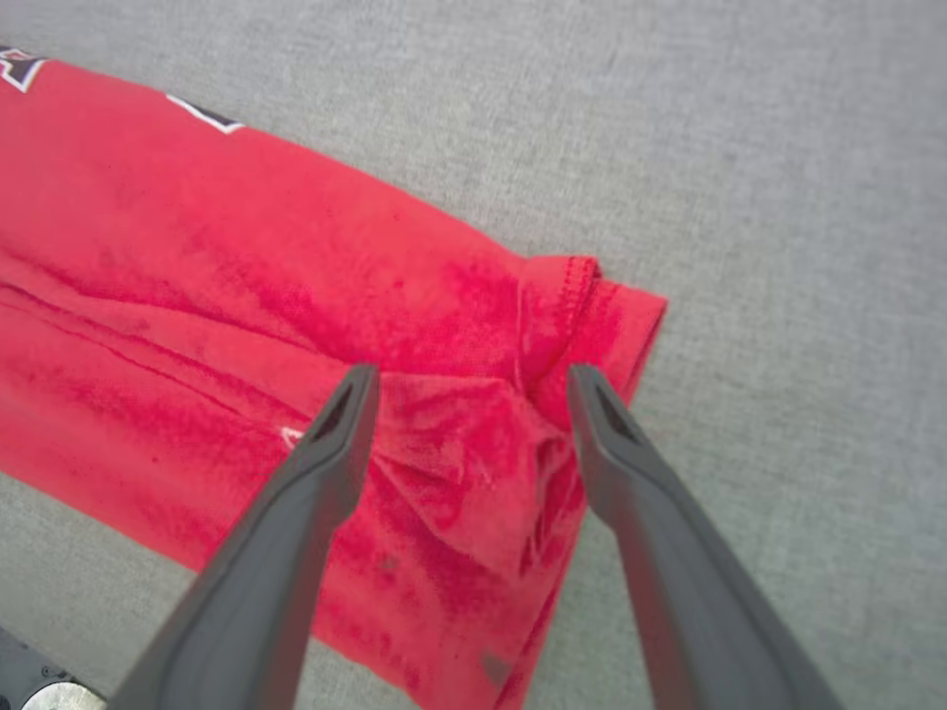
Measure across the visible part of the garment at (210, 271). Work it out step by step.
Real size: about 13.9 cm
Opposite edges: (112, 525), (264, 133)
Size in the image = sqrt((264 - 112)^2 + (525 - 133)^2) = 420 px
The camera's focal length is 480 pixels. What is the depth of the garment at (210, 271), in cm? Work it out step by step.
Depth = focal length * real size / size in the image = 480 * 13.9 / 420 = 15.9 cm
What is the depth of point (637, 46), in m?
0.162
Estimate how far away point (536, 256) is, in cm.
13.9
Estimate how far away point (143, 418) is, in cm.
15.3
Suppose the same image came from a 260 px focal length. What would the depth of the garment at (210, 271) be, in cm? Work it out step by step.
Depth = focal length * real size / size in the image = 260 * 13.9 / 420 = 8.6 cm
